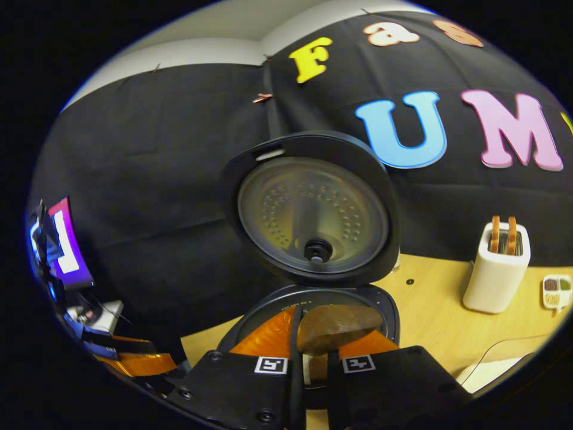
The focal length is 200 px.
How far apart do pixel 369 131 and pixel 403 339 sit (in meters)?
0.720

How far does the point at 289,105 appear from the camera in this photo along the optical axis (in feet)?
2.605

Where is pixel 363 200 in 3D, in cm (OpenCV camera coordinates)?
(7.6, -1.7, 17.7)

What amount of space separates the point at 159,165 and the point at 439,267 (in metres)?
1.192

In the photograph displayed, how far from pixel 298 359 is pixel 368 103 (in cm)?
79.1

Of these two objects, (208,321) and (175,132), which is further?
(208,321)

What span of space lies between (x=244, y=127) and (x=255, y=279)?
1028 millimetres

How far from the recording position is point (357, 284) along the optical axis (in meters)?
0.248

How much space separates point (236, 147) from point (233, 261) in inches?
28.26

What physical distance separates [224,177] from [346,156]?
0.137 m

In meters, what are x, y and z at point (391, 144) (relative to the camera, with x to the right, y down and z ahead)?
(0.348, -0.281, 0.542)

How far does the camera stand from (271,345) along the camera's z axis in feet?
0.264

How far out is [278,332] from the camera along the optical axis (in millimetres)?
95

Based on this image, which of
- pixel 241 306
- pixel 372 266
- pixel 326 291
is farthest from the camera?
pixel 241 306

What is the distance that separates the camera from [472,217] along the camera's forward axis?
38.9 centimetres

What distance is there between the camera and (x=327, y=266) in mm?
257

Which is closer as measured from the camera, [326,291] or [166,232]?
[326,291]

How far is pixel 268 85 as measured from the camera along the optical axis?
33.05 inches

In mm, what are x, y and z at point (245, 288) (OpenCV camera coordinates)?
(-271, 521, 1112)

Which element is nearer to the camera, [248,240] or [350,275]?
[350,275]

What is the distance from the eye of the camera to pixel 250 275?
113.9 centimetres

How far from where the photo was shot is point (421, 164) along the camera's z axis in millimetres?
486

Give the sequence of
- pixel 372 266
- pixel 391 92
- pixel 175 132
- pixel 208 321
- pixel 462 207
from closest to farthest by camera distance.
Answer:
1. pixel 372 266
2. pixel 462 207
3. pixel 391 92
4. pixel 175 132
5. pixel 208 321
